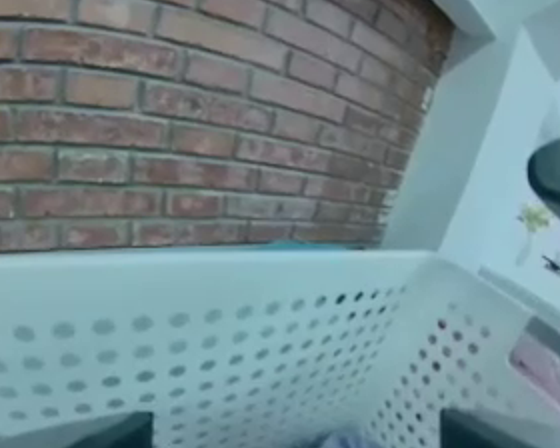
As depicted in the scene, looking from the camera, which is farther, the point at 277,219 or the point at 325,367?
the point at 277,219

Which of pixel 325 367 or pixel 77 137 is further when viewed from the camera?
pixel 77 137

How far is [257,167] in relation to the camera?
60.6 centimetres

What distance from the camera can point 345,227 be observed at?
81.9 cm

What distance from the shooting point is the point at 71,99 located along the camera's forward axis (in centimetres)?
39.2

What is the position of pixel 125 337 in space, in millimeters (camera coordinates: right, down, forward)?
(-68, 48, 118)

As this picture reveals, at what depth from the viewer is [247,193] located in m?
0.618

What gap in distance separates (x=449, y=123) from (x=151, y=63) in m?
0.729

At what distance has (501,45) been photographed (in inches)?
24.38

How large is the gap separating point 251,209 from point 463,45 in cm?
73.5

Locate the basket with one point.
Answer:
(159, 351)

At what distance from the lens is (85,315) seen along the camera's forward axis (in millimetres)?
107

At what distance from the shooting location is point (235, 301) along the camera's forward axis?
0.139 metres

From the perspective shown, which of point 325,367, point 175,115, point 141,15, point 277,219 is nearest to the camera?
point 325,367

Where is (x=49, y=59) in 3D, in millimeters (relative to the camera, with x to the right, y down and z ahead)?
(-324, -242, 354)

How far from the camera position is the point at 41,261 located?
0.095m

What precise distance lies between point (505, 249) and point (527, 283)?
360 mm

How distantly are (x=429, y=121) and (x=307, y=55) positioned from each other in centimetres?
44.6
